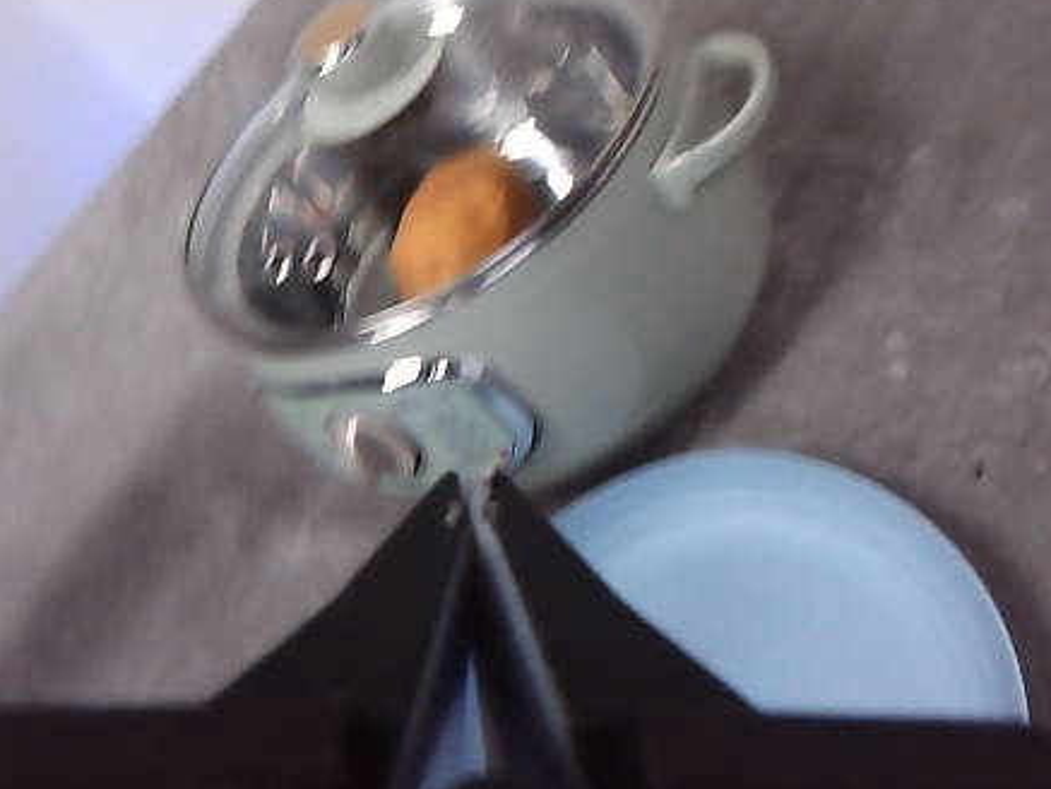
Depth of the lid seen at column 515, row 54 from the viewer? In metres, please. Approx. 0.533 m
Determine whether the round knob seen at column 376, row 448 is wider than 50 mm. No
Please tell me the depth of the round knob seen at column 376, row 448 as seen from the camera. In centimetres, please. Approx. 42.2 cm
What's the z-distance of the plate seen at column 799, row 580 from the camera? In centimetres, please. Approx. 38.8 cm
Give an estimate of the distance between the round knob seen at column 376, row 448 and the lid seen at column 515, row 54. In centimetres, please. Approx. 21.8 cm
